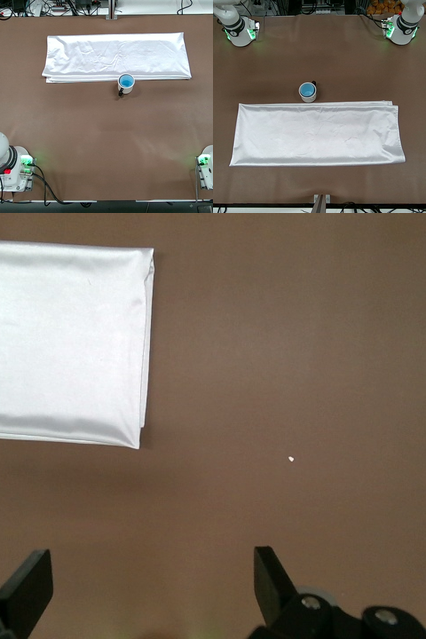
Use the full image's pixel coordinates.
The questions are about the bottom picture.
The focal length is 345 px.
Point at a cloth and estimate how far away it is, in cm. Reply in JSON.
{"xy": [19, 341], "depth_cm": 61.9}
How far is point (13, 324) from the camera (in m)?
0.615
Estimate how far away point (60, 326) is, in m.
0.613
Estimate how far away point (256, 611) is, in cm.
68.3
